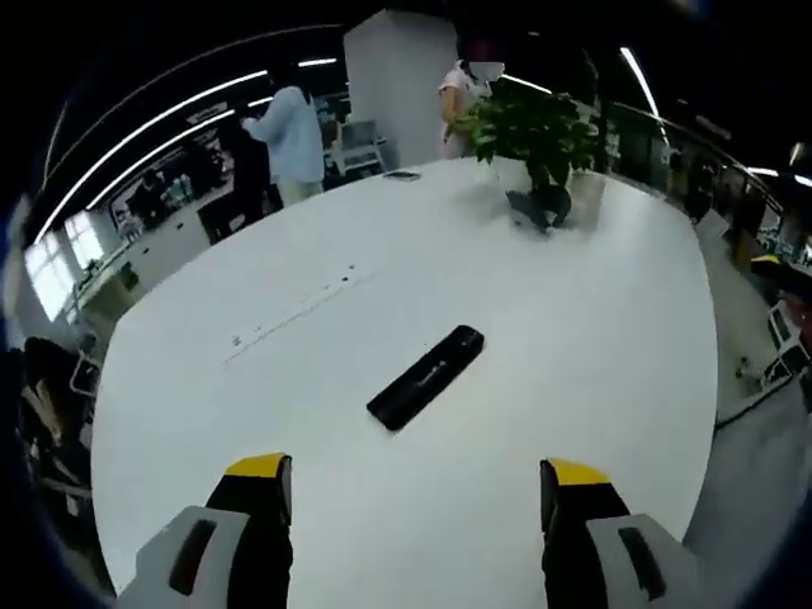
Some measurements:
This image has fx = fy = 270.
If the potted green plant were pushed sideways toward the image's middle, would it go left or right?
Left
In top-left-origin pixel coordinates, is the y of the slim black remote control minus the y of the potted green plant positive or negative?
Positive
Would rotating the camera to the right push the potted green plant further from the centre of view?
No
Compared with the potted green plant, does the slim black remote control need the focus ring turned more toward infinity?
No
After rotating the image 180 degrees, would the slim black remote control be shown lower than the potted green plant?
No
